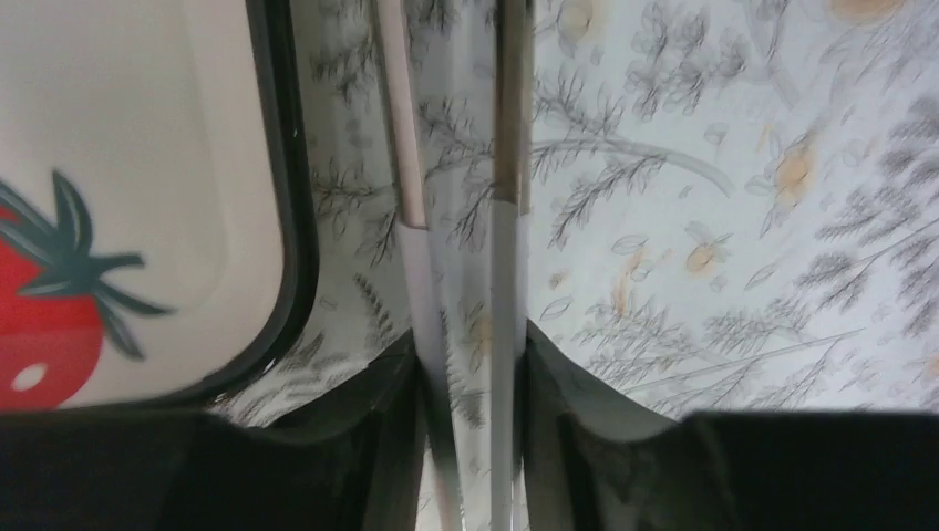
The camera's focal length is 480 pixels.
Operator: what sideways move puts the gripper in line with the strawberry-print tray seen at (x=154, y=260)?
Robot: 8.1 cm left
